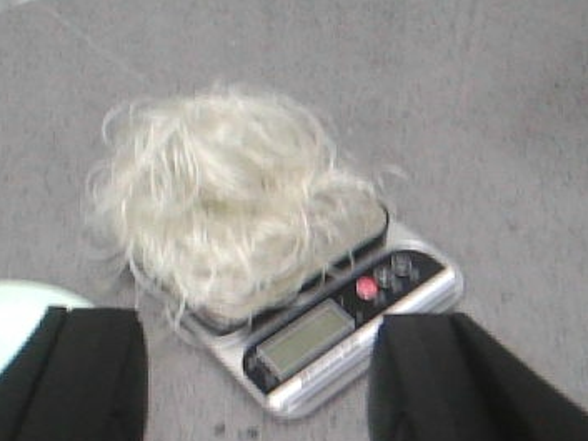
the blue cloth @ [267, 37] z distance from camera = No blue cloth visible
the spot at [332, 227] or the spot at [477, 413] in front = The spot at [477, 413]
the scale @ [345, 320] depth estimate = 466 mm
